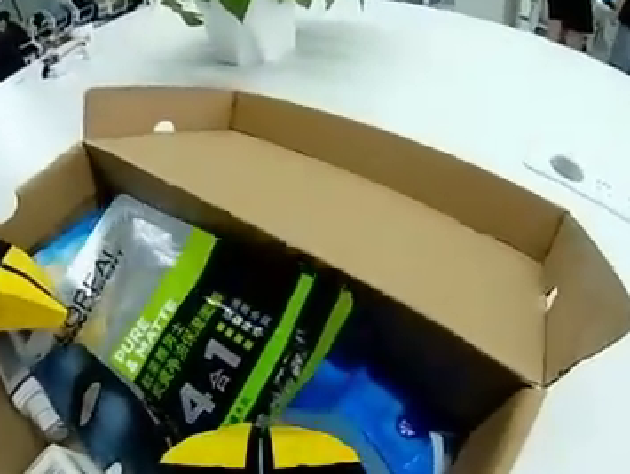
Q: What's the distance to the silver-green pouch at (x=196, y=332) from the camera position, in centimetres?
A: Maybe 14.3 centimetres.
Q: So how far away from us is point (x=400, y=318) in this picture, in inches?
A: Maybe 4.8 inches.
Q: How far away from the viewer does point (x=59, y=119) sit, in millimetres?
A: Somewhere near 501 millimetres.
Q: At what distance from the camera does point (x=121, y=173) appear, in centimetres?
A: It's about 20.7 centimetres away.
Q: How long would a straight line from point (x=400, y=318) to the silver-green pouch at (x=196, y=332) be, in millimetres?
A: Straight line: 81 millimetres.
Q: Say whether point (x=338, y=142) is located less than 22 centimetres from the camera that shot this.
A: No.
